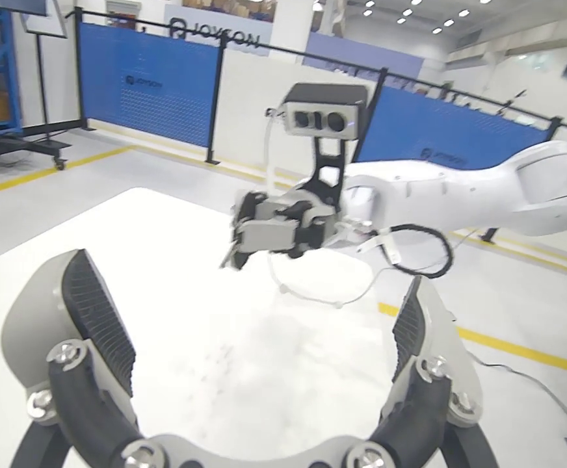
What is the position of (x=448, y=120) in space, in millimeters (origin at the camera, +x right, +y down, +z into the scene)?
(1419, -975, 2828)

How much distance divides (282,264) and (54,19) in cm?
311.3

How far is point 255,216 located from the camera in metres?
0.26

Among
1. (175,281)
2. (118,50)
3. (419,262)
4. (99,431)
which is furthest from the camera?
(118,50)

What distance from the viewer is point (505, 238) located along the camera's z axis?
3428mm

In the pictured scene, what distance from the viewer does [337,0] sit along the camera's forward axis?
534.0 centimetres

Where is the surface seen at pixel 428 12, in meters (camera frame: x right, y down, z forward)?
(2.469, -3.774, 5.569)

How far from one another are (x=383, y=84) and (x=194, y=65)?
177.3cm

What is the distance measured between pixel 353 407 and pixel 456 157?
3.10 meters

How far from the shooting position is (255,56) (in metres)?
2.96

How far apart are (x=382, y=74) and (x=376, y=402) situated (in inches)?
117.10

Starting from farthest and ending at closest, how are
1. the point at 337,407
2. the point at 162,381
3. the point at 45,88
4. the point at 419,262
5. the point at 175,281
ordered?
the point at 45,88 > the point at 419,262 > the point at 175,281 > the point at 337,407 > the point at 162,381

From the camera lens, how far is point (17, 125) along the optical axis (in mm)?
2509

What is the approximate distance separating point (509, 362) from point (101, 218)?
199.8 centimetres

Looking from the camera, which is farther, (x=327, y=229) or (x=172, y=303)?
(x=172, y=303)

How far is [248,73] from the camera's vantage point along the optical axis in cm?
303.3

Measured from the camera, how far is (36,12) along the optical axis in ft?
6.81

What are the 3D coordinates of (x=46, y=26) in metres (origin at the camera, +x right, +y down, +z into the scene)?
(-1.858, -1.647, 2.322)

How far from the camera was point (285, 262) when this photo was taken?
0.63m

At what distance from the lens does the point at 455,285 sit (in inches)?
88.66

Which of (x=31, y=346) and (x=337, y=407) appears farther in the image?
(x=337, y=407)

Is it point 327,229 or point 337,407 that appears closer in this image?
point 327,229

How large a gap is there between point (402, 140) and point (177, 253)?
291.4 centimetres
